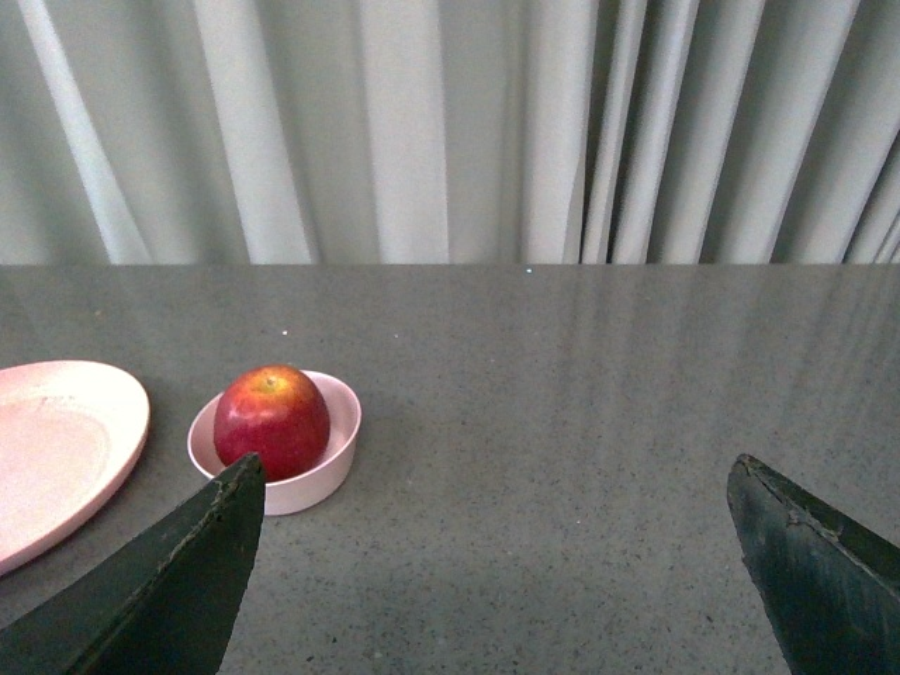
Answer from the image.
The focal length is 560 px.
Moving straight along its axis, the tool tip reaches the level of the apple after 21.5 centimeters.
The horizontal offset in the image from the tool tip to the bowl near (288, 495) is 11.5 centimeters left.
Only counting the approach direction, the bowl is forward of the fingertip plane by 19.2 centimeters.
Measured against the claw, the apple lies left.
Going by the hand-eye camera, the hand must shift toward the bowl down.
